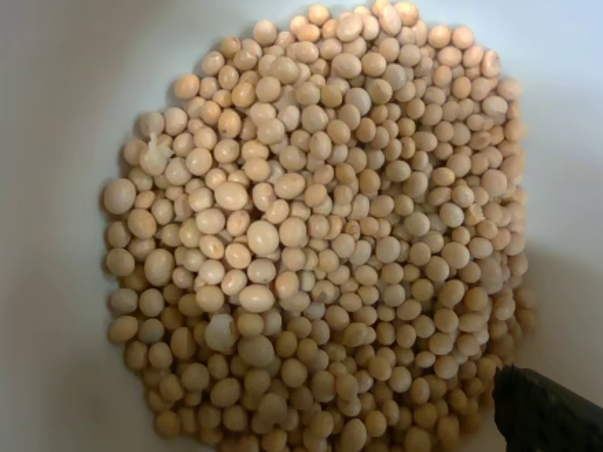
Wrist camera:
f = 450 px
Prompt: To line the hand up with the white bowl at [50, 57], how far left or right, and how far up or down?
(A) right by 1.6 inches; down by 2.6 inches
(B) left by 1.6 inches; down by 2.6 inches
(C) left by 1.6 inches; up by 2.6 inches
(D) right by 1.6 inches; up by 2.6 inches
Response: C

